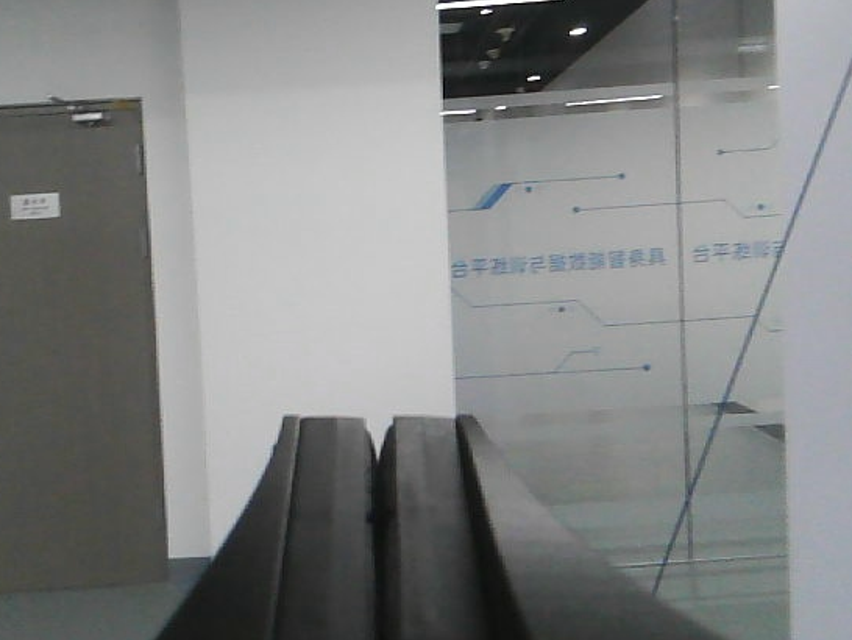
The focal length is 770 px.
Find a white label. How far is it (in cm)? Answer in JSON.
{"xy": [35, 203], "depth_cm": 350.1}
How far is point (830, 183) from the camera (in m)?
1.067
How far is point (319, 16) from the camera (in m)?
3.216
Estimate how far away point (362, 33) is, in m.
3.210
